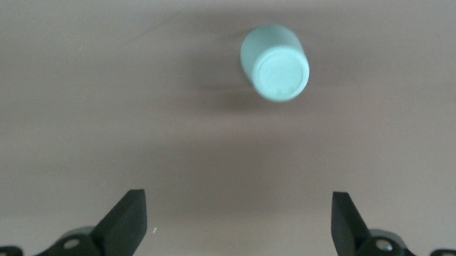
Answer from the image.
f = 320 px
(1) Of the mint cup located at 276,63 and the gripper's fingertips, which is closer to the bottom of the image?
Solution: the gripper's fingertips
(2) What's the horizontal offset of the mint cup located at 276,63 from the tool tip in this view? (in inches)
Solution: right 1.0 inches
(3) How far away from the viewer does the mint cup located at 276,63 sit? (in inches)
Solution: ~11.9 inches
